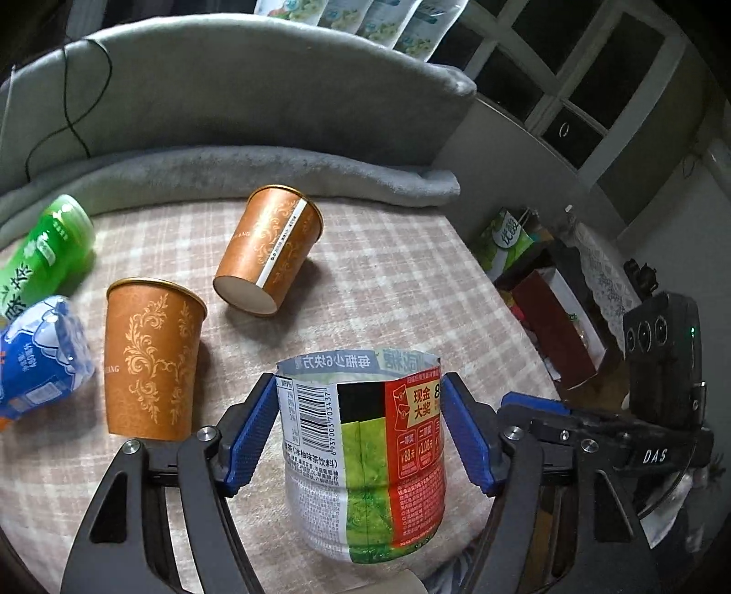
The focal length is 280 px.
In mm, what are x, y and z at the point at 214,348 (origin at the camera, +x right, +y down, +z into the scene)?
(-106, 32, 183)

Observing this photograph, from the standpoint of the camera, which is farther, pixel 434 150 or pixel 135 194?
pixel 434 150

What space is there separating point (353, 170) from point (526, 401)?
29.8 centimetres

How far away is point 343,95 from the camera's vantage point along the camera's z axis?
0.261 metres

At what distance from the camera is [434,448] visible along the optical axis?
96mm

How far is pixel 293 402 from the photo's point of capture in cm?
9.5

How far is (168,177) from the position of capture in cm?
21.4

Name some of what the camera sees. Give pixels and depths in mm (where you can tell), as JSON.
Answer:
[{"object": "green bottle", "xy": [44, 251]}, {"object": "orange paper cup", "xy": [153, 361], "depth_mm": 111}, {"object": "green bag", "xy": [507, 238], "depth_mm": 593}, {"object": "blue-labelled bottle", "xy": [37, 357]}, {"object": "grey blanket", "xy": [229, 169], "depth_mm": 245}, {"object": "cut-off plastic bottle cup", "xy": [366, 457], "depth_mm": 84}]

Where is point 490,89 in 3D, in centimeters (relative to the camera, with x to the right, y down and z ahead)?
(68.4, -112.4, 103.5)

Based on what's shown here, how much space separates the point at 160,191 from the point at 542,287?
0.743 m

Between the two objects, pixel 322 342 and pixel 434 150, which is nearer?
pixel 322 342

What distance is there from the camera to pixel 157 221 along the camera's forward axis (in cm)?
22.0

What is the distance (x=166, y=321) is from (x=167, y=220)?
0.542 feet

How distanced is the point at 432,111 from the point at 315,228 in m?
0.267

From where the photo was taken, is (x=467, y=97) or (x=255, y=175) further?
(x=467, y=97)

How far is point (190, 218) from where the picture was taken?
0.237m

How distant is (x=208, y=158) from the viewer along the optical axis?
0.748 ft

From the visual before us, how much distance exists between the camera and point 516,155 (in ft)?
1.465
